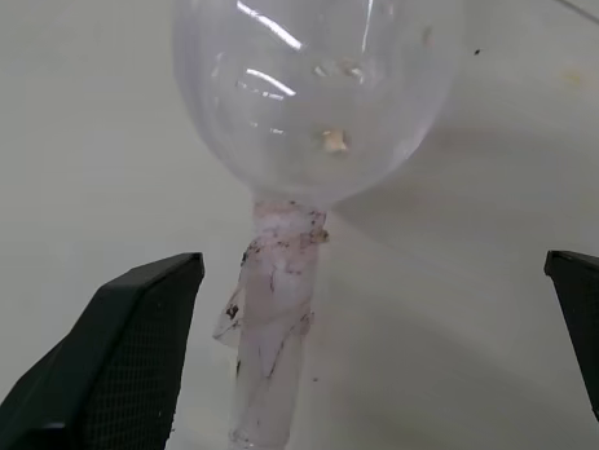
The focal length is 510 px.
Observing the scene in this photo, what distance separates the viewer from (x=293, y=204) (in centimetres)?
11.2

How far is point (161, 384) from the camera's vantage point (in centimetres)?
7.9

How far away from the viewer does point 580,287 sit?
8.8cm

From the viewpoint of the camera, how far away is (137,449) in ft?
0.231

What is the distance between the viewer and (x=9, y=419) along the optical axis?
60 mm

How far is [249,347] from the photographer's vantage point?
0.353 ft

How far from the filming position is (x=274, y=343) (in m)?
0.107

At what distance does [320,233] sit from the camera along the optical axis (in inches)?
4.48

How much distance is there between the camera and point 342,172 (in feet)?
0.362
